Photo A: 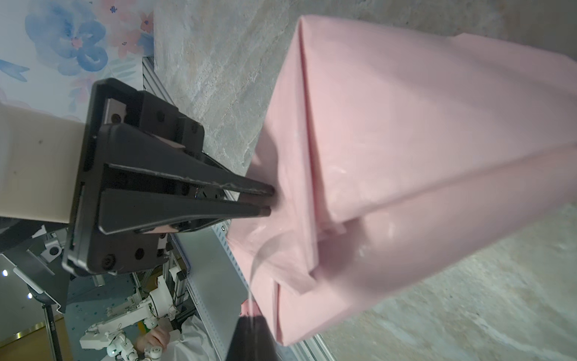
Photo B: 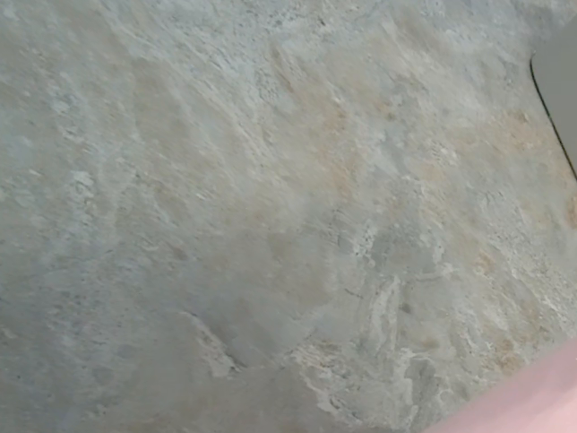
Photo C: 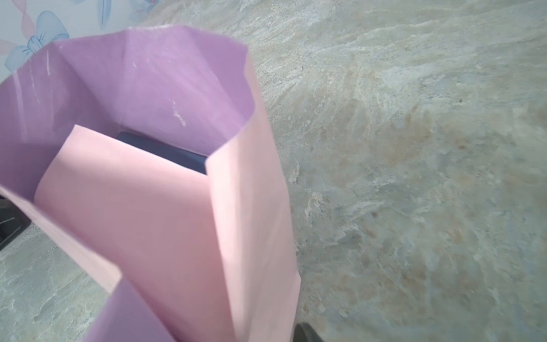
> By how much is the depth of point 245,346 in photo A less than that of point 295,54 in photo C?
306 millimetres
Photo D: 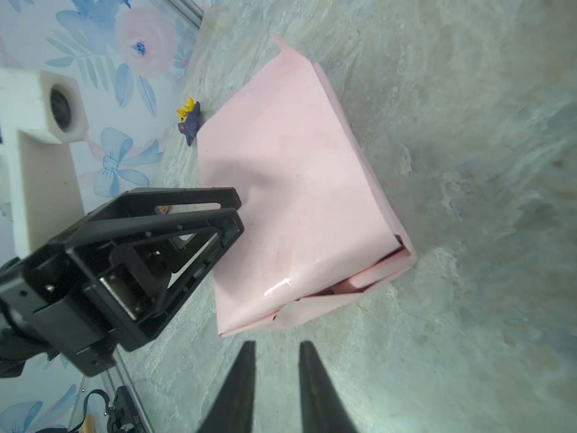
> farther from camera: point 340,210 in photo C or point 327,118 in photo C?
Point 327,118 in photo C
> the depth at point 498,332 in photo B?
~265 millimetres
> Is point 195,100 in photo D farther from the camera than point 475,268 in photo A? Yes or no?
Yes
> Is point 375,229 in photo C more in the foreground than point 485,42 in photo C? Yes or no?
Yes
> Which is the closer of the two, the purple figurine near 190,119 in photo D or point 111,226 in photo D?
Point 111,226 in photo D
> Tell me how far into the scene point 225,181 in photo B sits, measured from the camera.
~255 millimetres
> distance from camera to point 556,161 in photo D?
~146 millimetres
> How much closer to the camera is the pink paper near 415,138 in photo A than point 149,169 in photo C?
62 millimetres
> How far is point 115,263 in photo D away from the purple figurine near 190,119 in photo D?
~360 millimetres
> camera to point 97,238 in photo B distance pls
~228 millimetres
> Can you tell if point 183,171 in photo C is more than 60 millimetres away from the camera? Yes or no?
Yes
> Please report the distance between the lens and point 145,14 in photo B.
~281 millimetres
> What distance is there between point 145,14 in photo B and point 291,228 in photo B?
~93 millimetres
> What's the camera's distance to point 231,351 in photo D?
~268 millimetres
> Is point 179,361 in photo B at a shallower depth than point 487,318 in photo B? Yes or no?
Yes
